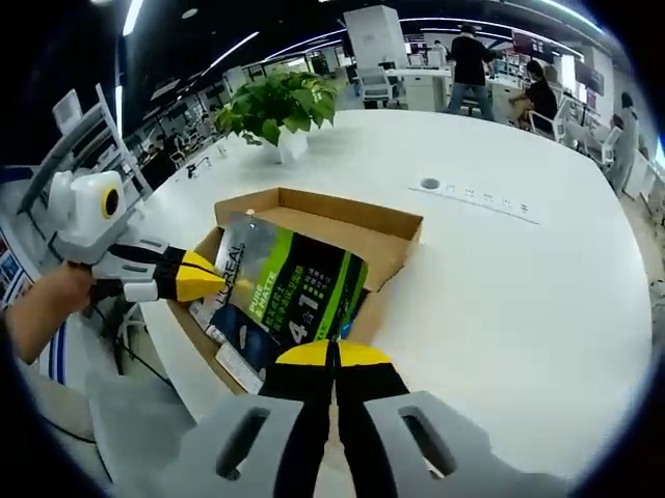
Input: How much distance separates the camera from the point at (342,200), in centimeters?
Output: That's 35.9 centimeters.
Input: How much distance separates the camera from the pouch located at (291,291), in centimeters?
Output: That's 14.8 centimeters.
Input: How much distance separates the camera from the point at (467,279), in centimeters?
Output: That's 26.2 centimeters.
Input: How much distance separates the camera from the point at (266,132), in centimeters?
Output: That's 48.8 centimeters.
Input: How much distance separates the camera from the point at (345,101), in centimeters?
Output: That's 371.6 centimeters.
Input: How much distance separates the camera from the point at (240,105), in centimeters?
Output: That's 45.1 centimeters.
